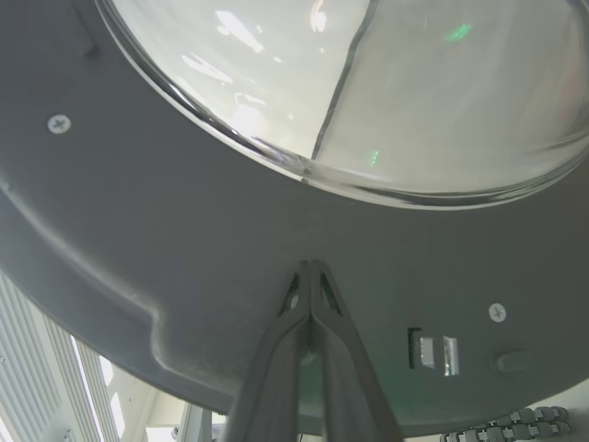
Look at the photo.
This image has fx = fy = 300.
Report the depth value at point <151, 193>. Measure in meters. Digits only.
0.108

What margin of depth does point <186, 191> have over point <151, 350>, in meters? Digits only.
0.020

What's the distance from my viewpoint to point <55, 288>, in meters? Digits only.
0.094

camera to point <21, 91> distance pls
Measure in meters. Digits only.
0.108

